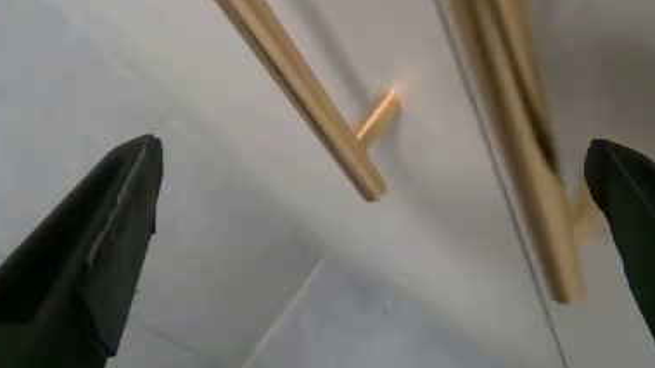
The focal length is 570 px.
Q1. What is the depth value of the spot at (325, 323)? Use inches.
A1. The spot at (325, 323) sits about 34.4 in away.

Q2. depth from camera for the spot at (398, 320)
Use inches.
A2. 32.5 in, roughly.

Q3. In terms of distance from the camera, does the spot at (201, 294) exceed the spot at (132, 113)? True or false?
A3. true

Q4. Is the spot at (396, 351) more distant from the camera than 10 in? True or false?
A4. true

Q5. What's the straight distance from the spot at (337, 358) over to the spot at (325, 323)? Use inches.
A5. The distance is about 2.3 in.

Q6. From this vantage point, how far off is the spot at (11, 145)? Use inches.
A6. It's 21.2 in away.

